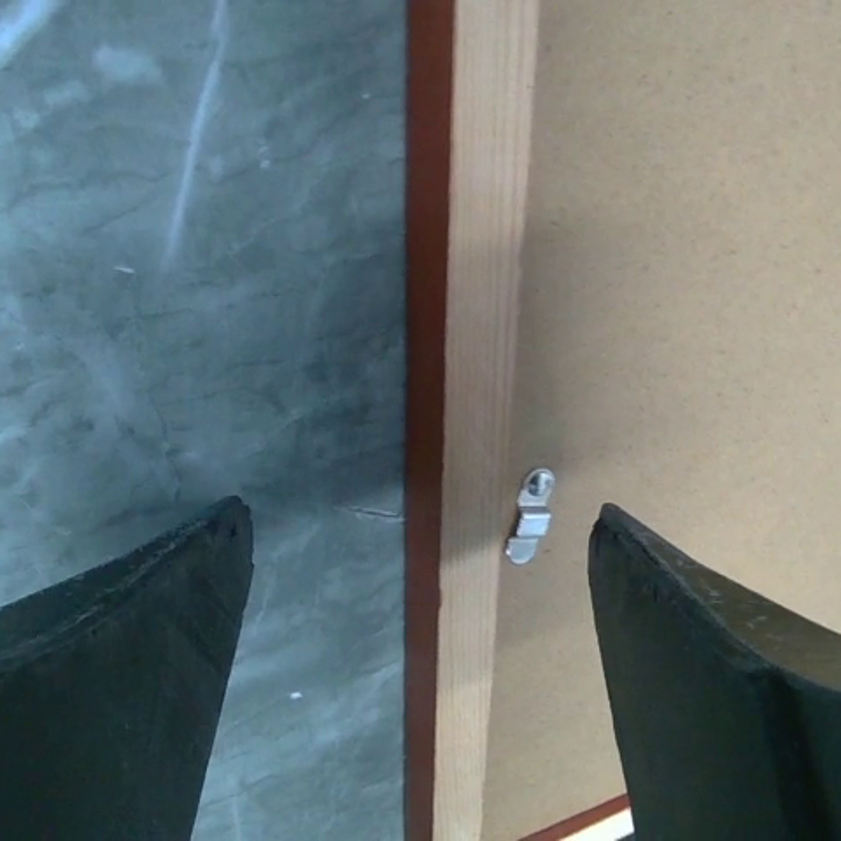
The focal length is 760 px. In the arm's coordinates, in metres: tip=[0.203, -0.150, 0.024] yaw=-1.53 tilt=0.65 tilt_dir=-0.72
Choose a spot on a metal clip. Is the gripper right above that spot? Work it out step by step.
Metal clip: pixel (531, 526)
Going straight down, the gripper lands at: (383, 475)
Gap right in the image: about 0.033 m
Gap up in the image: about -0.016 m
Image right, in the arm's axes = (cos(yaw), sin(yaw)) = (cos(-1.53), sin(-1.53)) = (0.041, -0.999)
Image up, in the arm's axes = (-sin(yaw), cos(yaw)) = (0.999, 0.041)
Move = gap right * image right + gap up * image up = 0.033 * (0.041, -0.999) + (-0.016) * (0.999, 0.041) = (-0.015, -0.034) m
Goal = tip + move = (0.203, -0.150) + (-0.015, -0.034) = (0.188, -0.184) m
Length of the move = sqrt((-0.015)^2 + (-0.034)^2) = 0.037 m
Lined up (within 0.02 m)? 0.037 >= 0.02, so no
